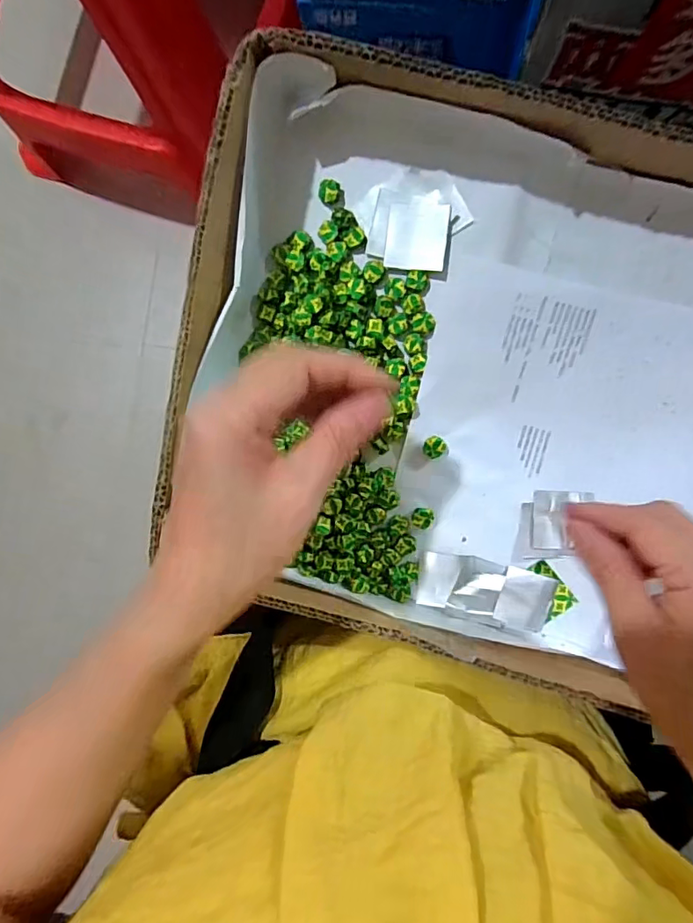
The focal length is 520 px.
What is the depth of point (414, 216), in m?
0.292
